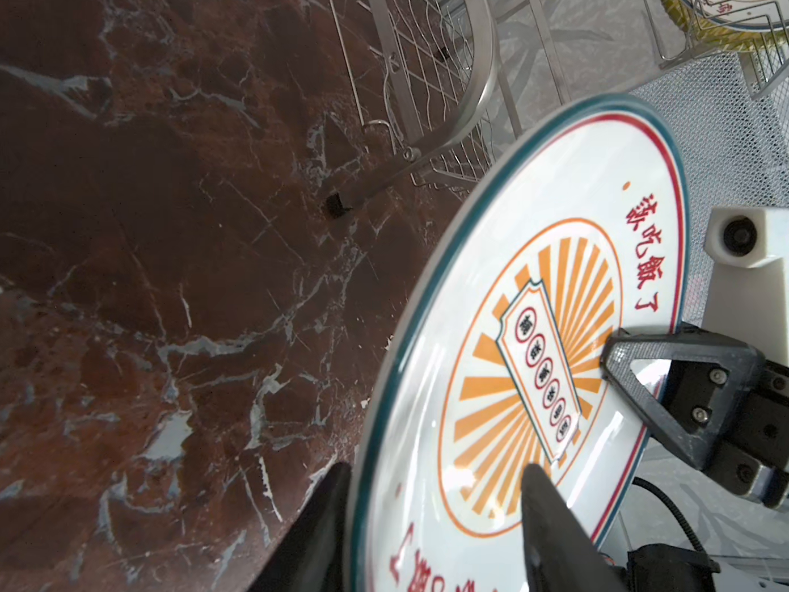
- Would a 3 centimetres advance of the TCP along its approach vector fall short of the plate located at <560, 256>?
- Yes
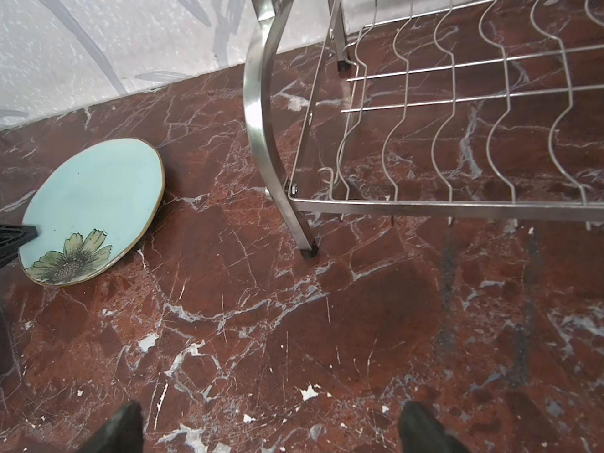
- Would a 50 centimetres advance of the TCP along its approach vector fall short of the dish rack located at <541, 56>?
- No
